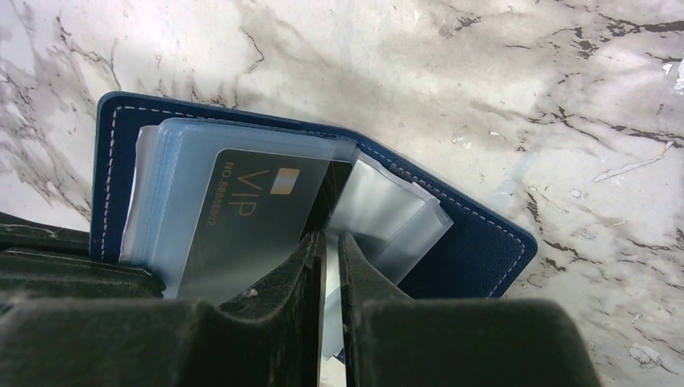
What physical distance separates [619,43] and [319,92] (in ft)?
0.318

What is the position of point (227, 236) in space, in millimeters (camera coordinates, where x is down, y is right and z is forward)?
(14, -40, 119)

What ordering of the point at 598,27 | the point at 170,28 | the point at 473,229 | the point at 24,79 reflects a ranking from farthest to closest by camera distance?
the point at 24,79, the point at 170,28, the point at 473,229, the point at 598,27

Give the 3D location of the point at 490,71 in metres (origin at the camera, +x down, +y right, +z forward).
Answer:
(-0.040, 0.047, 0.111)

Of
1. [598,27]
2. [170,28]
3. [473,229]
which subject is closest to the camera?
[598,27]

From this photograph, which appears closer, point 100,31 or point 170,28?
point 170,28

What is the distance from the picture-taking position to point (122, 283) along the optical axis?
10.9 centimetres

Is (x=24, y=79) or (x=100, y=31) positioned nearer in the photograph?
(x=100, y=31)

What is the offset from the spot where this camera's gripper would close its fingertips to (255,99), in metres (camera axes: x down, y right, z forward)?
(-0.062, -0.035, 0.008)

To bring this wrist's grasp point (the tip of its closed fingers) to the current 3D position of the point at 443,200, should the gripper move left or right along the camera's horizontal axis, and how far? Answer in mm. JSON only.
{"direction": "right", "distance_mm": 40}

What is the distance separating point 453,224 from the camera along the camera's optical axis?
123 millimetres

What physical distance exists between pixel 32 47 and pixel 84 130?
0.217ft

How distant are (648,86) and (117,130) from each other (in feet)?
0.482

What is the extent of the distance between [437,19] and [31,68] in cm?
27.8

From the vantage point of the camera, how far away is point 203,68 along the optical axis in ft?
0.546

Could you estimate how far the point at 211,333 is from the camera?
3.8 centimetres

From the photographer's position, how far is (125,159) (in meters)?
0.100

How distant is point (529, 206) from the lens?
116mm

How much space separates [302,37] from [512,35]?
0.076 m

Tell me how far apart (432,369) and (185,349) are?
2.2 centimetres

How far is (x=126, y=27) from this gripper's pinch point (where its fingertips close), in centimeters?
15.9

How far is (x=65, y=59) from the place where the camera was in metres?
0.218

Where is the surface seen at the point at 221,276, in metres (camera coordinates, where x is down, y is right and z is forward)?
(0.029, -0.045, 0.127)

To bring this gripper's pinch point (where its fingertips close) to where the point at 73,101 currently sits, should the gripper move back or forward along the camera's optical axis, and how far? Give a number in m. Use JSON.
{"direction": "forward", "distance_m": 0.077}

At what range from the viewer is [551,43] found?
10.2 centimetres

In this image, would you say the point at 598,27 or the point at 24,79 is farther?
the point at 24,79

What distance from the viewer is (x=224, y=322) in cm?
4.0
